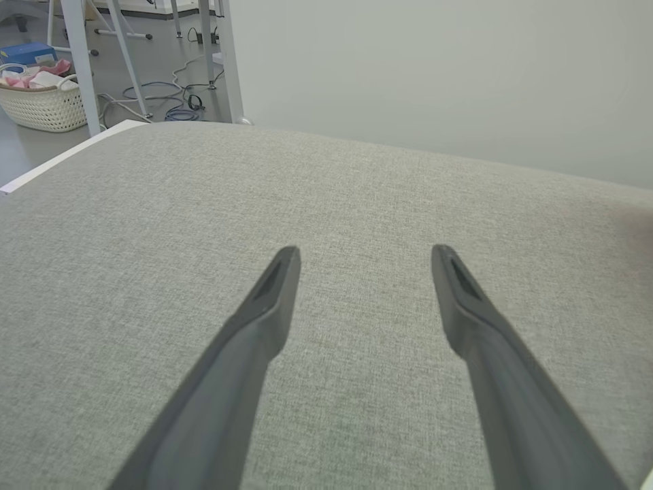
For the spot at pixel (460, 325) versus the spot at pixel (255, 22), the deeper object is the spot at pixel (255, 22).
The distance between the lens and the spot at pixel (444, 42) is 46.8 centimeters.
The estimated depth of the spot at pixel (594, 207) from the camera is 28.0 centimeters.
The Euclidean distance from the spot at pixel (444, 42) to the spot at pixel (594, 207) measures 33.6 centimeters.
Between the spot at pixel (138, 92) and the spot at pixel (494, 271), the one lying at greater depth is the spot at pixel (138, 92).
The camera sees the spot at pixel (462, 21) at a depth of 44.4 centimeters.
Measured in 3D, the distance from the spot at pixel (494, 271) to the spot at pixel (138, 92) is 136.0 centimeters.
